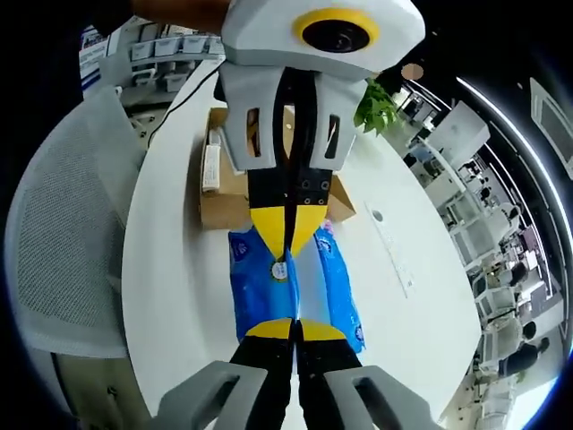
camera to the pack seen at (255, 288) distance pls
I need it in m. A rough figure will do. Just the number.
0.14

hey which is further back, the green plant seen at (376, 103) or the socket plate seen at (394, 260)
green plant

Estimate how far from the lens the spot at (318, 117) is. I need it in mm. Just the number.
91

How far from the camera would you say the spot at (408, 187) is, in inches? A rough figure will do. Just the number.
30

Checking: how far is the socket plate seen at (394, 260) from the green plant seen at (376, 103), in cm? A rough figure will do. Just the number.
53

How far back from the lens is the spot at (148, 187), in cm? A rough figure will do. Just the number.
28

